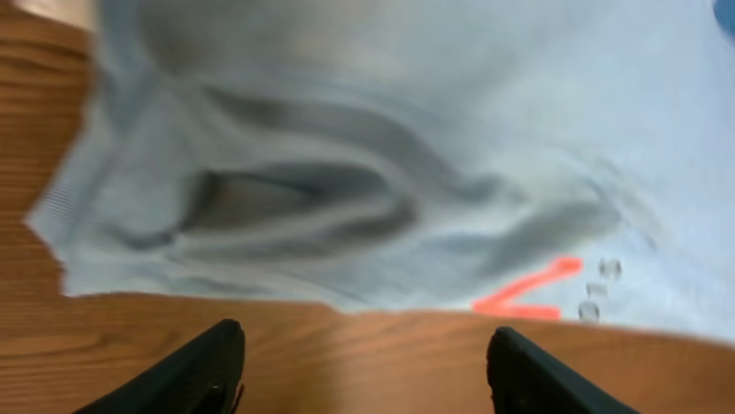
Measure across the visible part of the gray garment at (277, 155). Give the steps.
Physical size ~ 24.5 cm
Endpoints: (71, 155), (629, 155)
Size in the image = 629 - 71 = 558 px
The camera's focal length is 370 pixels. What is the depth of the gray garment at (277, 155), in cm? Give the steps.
Distance from the camera = focal length * physical size / size in the image = 370 * 24.5 / 558 = 16.2 cm
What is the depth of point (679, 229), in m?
0.20
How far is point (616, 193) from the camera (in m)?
0.18
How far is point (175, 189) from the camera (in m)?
0.16
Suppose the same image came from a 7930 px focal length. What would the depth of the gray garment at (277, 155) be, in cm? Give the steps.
Distance from the camera = focal length * physical size / size in the image = 7930 * 24.5 / 558 = 348.2 cm
